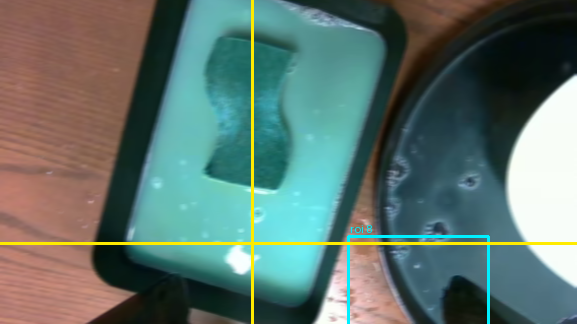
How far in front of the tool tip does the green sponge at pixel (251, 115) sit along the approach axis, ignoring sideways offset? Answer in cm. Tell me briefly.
Roughly 18.4 cm ahead of the tips.

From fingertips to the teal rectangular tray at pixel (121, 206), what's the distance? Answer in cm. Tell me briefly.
24.2 cm from the fingertips.

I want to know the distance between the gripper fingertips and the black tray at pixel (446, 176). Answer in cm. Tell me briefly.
Around 23.6 cm to the black tray at pixel (446, 176).

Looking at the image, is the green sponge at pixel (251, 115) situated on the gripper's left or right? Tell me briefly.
Left, as far as I can tell.

